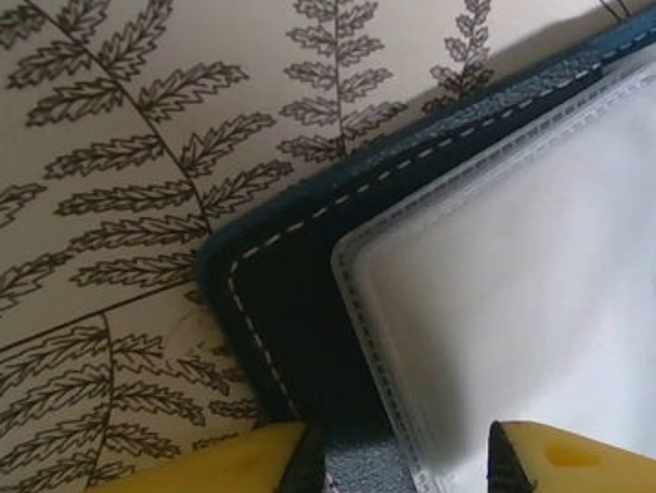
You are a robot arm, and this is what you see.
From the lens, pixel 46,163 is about 7.2 centimeters away.
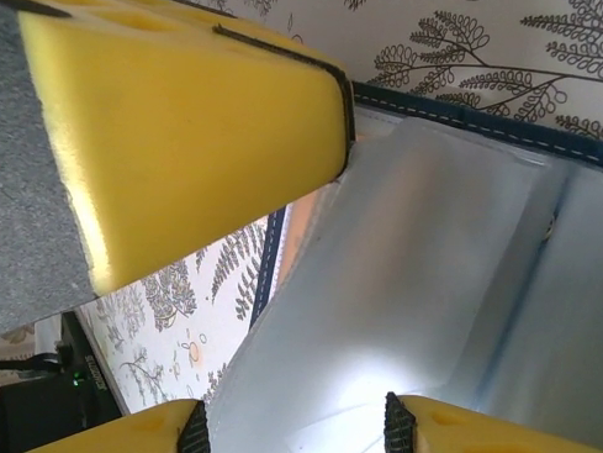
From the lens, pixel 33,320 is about 7.0 centimeters away.
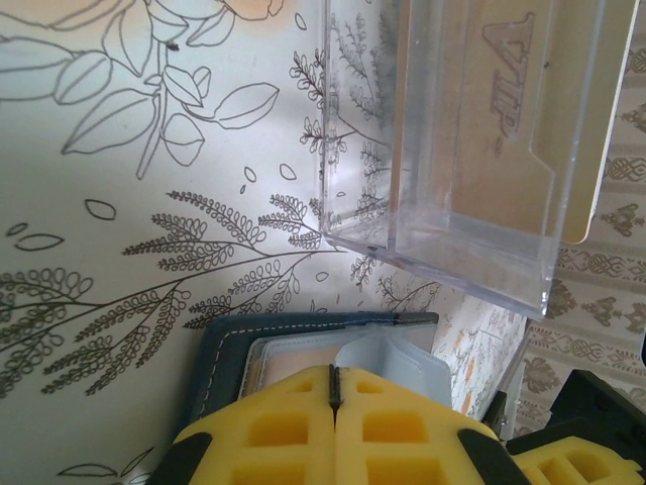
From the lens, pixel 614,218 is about 56.0 centimeters away.
